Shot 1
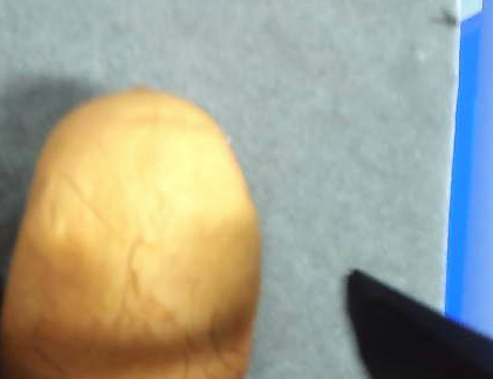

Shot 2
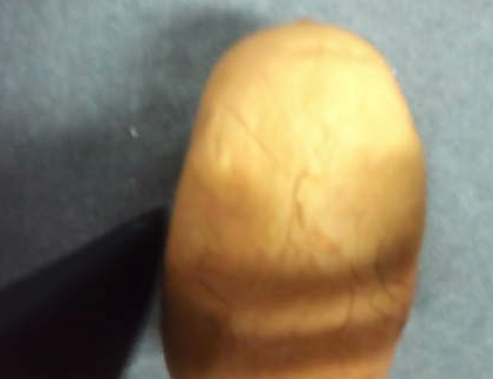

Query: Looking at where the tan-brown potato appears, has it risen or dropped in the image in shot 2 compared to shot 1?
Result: risen
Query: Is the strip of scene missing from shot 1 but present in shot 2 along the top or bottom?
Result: bottom
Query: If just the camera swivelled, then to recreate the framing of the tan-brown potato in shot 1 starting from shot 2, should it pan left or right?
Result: right
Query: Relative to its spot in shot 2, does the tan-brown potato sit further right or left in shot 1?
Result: left
